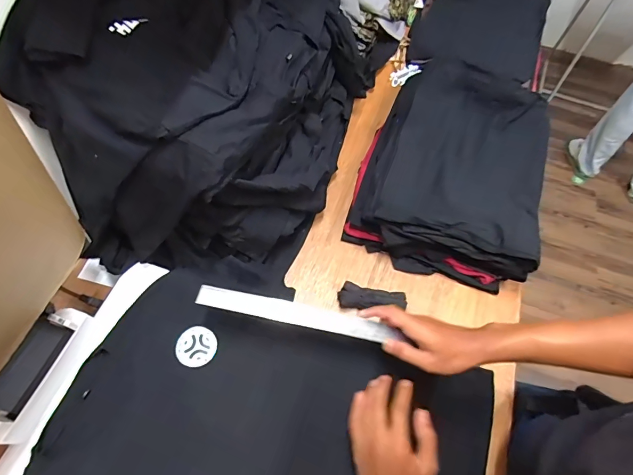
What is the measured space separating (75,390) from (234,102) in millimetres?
480

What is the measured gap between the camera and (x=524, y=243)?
68.8cm

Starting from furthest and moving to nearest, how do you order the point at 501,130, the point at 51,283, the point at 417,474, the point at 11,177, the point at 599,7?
1. the point at 599,7
2. the point at 501,130
3. the point at 51,283
4. the point at 417,474
5. the point at 11,177

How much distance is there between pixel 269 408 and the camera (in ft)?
2.20

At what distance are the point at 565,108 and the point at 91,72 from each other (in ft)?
7.85

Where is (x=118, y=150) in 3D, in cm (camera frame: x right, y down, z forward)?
(-28.3, -12.4, 52.4)

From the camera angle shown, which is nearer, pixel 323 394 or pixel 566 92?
pixel 323 394

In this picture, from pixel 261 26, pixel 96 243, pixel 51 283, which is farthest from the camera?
pixel 96 243

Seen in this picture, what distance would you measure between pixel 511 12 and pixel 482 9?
0.09 metres

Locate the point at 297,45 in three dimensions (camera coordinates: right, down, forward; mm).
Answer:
(-32, -330, 630)

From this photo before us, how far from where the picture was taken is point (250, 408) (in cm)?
66.3

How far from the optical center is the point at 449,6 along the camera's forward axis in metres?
1.09

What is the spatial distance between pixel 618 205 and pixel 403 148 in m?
1.76

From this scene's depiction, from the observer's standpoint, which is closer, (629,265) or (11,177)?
(11,177)

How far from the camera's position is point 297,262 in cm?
74.7

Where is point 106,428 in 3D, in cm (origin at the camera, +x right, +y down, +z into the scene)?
(-31.5, 28.7, 54.9)

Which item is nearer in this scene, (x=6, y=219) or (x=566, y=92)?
(x=6, y=219)

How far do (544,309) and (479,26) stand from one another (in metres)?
1.16

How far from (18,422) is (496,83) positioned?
109.7 centimetres

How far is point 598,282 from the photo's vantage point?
1.66 meters

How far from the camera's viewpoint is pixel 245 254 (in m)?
0.70

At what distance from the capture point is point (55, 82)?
1.660ft

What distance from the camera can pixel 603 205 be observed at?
6.181 feet
